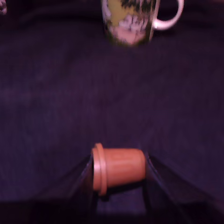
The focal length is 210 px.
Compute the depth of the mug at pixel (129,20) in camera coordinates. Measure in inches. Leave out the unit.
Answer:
10.5
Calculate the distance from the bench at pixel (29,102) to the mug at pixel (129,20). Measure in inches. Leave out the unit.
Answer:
6.3
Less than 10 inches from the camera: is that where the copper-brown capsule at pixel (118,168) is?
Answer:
yes
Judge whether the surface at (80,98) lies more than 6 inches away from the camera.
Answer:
yes
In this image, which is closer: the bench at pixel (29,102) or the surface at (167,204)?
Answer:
surface at (167,204)
